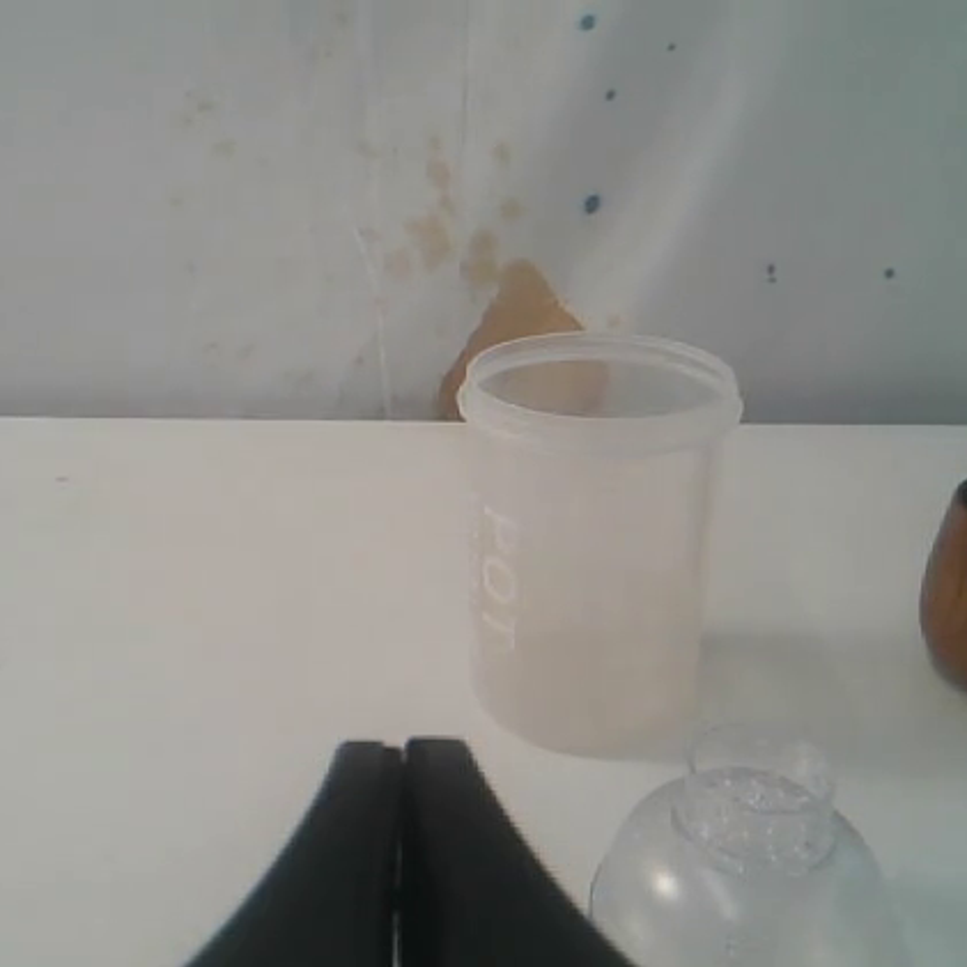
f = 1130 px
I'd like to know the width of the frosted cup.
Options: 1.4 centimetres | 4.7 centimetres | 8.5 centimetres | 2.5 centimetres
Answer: 8.5 centimetres
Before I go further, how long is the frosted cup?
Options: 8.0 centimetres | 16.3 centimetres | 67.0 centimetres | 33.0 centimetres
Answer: 16.3 centimetres
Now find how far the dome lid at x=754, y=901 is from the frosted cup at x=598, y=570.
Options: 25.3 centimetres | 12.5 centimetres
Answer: 12.5 centimetres
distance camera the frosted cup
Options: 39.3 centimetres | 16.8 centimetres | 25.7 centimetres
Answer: 39.3 centimetres
